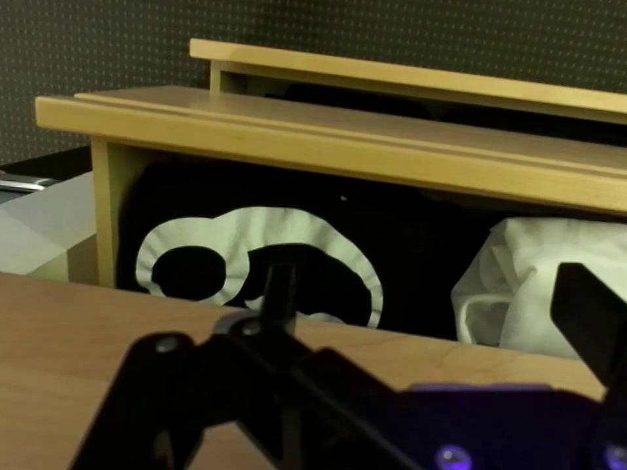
distance camera pixel column 436, row 447
a: 11 cm
b: 16 cm
c: 7 cm
d: 25 cm
c
Report the depth value at pixel column 130, row 128.
a: 4 cm
b: 29 cm
c: 16 cm
d: 8 cm
b
Estimate depth: pixel column 524, row 197.
a: 14 cm
b: 28 cm
b
What is the depth value of pixel column 220, row 66?
a: 27 cm
b: 55 cm
b
For pixel column 567, row 329 and pixel column 525, row 226, whose distance to the camera is larger?
a: pixel column 525, row 226
b: pixel column 567, row 329
a
Measure how far pixel column 567, row 329 and pixel column 130, row 128 are from each other.
a: 54 cm
b: 12 cm
c: 26 cm
c
Please tell me the depth of pixel column 93, row 136 as seen from the camera.
a: 30 cm
b: 16 cm
c: 9 cm
d: 55 cm
a
